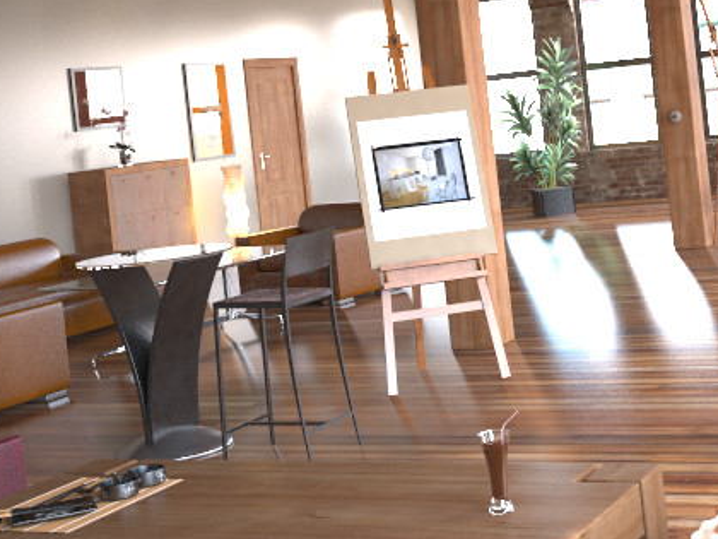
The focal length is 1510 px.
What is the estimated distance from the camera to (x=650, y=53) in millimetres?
17916

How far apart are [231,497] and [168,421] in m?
3.31

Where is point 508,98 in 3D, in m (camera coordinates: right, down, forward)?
(1.77, -2.01, 17.75)

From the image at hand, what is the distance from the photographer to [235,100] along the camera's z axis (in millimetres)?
15323

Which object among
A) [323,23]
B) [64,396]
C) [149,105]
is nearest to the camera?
[64,396]

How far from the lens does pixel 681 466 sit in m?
5.88

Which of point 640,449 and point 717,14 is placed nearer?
point 640,449

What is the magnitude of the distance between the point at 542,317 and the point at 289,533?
21.6 feet

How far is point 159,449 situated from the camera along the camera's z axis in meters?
7.11

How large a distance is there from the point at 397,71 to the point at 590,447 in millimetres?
2765

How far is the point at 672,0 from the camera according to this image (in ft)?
41.4

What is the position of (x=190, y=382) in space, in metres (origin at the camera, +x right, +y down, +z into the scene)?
(-0.79, 0.52, 7.37)

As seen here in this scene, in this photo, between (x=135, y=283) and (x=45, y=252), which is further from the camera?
(x=45, y=252)

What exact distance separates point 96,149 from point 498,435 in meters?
10.4

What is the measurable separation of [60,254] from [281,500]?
896 cm

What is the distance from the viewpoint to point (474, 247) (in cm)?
816

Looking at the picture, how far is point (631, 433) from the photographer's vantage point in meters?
6.50

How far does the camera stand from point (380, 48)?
17995mm

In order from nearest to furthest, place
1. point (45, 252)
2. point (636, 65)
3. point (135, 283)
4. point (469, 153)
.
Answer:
1. point (135, 283)
2. point (469, 153)
3. point (45, 252)
4. point (636, 65)

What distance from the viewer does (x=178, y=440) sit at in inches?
282

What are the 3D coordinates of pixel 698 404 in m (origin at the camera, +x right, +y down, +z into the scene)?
(1.54, 0.61, 6.89)

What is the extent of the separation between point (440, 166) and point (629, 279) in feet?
11.8

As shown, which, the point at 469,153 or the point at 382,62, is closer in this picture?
the point at 469,153
